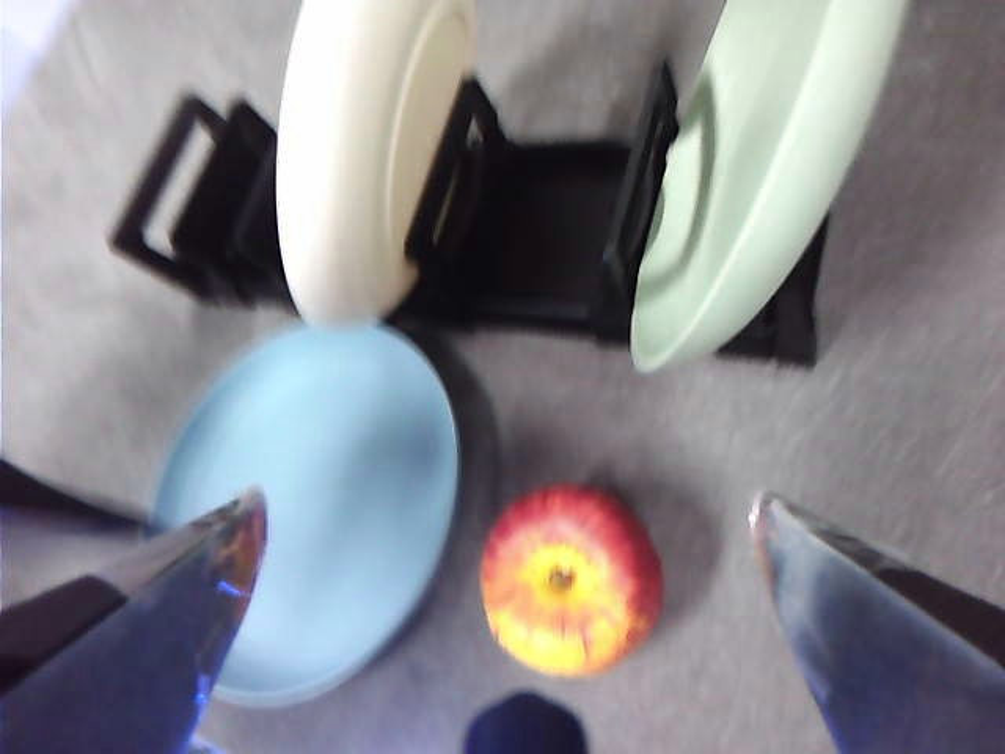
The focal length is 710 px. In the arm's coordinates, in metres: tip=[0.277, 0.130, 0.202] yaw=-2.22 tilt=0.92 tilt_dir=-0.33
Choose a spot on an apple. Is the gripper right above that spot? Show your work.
Apple: at (569, 580)
Spot straight below the gripper: (687, 641)
Offset right in the image ≈ -0.031 m
Offset up in the image ≈ 0.015 m
Image right, in the arm's axes = (cos(yaw), sin(yaw)) = (cos(-2.22), sin(-2.22)) = (-0.605, -0.797)
Image up, in the arm's axes = (-sin(yaw), cos(yaw)) = (0.797, -0.605)
Move = offset right · image right + offset up · image up = -0.031 · (-0.605, -0.797) + 0.015 · (0.797, -0.605) = (0.031, 0.016) m
New position = tip + move = (0.277, 0.130) + (0.031, 0.016) = (0.308, 0.146) m
Length of the move = √(0.031² + 0.016²) = 0.035 m
Lined up (within 0.02 m)? 0.035 ≥ 0.02, so no
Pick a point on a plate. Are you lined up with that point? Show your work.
Plate: at (316, 503)
Spot straight below the gripper: (687, 641)
Offset right in the image ≈ -0.191 m
Offset up in the image ≈ 0.078 m
Image right, in the arm's axes = (cos(yaw), sin(yaw)) = (cos(-2.22), sin(-2.22)) = (-0.605, -0.797)
Image up, in the arm's axes = (-sin(yaw), cos(yaw)) = (0.797, -0.605)
Move = offset right · image right + offset up · image up = -0.191 · (-0.605, -0.797) + 0.078 · (0.797, -0.605) = (0.178, 0.105) m
New position = tip + move = (0.277, 0.130) + (0.178, 0.105) = (0.455, 0.235) m
Length of the move = √(0.178² + 0.105²) = 0.207 m
Lined up (within 0.02 m)? 0.207 ≥ 0.02, so no
